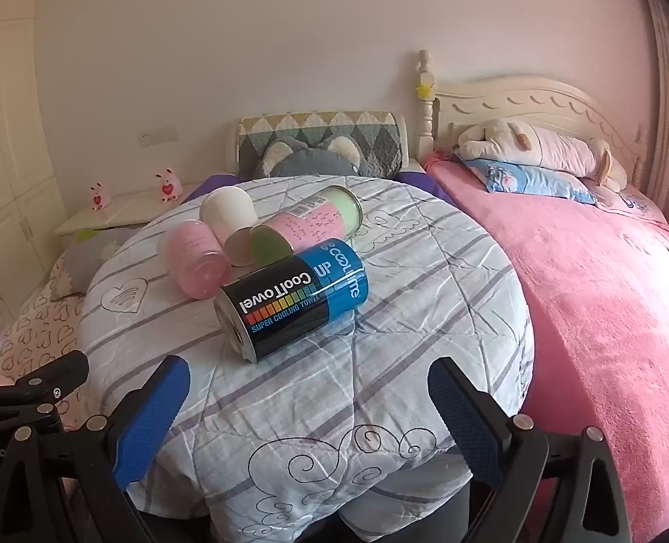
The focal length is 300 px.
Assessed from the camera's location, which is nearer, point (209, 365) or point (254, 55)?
point (209, 365)

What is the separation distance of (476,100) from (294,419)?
1.48m

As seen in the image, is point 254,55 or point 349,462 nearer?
point 349,462

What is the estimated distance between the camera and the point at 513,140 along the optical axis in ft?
3.32

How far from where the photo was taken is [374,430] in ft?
0.58

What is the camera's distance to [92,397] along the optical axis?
19.6cm

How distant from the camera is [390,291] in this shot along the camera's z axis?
0.946 ft

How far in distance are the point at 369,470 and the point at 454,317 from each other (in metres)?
0.15

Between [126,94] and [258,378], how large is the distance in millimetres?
1703

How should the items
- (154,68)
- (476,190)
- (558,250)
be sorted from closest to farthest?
(558,250)
(476,190)
(154,68)

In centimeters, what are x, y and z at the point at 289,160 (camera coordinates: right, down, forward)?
(-15.9, -40.8, 105.0)

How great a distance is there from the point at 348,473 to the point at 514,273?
0.30 m

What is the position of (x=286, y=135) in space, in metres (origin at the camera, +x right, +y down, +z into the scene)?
(-0.185, -0.549, 1.122)

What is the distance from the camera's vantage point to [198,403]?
0.612 ft

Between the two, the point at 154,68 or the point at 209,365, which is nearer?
the point at 209,365

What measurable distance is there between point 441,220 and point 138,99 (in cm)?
158.8

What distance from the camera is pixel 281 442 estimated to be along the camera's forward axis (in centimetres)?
16.9

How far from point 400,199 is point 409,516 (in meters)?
0.45

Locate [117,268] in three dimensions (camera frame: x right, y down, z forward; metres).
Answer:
(-0.290, -0.006, 0.330)

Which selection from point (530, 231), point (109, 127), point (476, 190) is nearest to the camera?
point (530, 231)

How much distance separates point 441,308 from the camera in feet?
0.87

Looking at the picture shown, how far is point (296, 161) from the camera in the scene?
1.04m

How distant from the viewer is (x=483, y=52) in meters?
1.01
